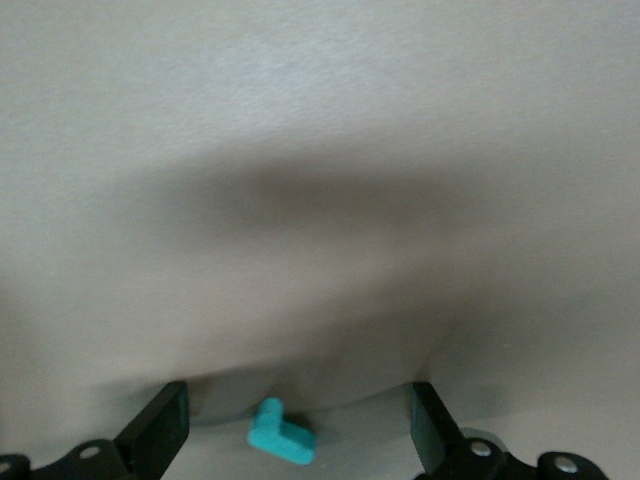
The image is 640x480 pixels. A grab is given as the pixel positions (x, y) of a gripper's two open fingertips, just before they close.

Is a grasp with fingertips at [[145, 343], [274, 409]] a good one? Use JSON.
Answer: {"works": false, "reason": "finger_hits_object"}

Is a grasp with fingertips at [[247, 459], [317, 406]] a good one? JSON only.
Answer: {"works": true}

